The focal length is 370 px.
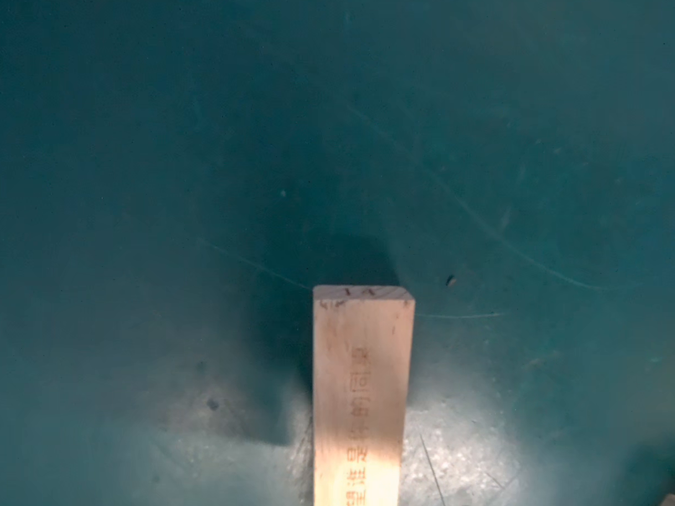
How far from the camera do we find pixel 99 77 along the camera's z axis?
0.09 meters

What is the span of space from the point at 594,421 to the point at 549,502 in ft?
0.11

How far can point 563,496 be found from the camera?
11.7cm

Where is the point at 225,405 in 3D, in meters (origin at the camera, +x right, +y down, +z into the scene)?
(-0.032, 0.042, 0.105)

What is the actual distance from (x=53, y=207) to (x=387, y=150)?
8.0 cm

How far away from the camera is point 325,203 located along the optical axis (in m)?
0.10

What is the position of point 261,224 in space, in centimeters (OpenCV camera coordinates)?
(-1.9, -0.6, 9.9)

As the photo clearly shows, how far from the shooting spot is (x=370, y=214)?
101 millimetres

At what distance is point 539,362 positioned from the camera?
0.11 metres

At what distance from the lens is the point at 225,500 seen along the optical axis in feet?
0.36

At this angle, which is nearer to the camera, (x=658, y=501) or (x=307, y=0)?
(x=307, y=0)

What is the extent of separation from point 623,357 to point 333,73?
4.69 inches

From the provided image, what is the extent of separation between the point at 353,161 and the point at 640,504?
159 mm

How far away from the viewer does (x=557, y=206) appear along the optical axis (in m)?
0.10

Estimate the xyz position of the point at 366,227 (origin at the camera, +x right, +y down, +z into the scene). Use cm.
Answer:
(0.8, -0.5, 10.1)

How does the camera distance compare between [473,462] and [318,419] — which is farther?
[473,462]

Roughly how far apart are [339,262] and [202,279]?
0.04 metres

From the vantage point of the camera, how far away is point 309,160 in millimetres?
98

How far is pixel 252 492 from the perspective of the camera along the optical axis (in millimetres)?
109

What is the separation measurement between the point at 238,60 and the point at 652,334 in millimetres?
142
